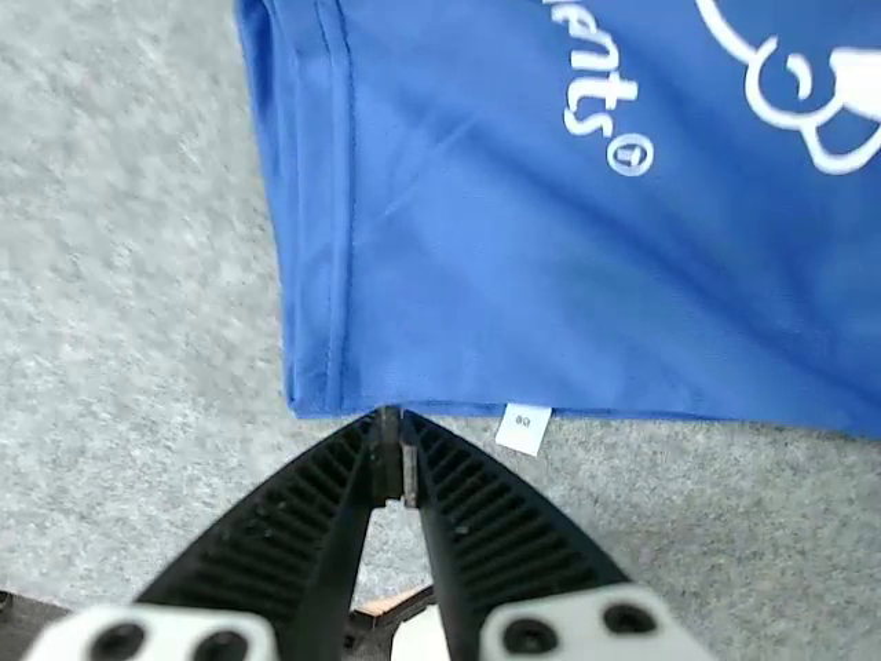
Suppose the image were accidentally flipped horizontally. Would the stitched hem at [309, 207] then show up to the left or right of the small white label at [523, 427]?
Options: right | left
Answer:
right
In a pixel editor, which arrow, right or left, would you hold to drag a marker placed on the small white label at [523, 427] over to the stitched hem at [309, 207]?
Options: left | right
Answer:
left
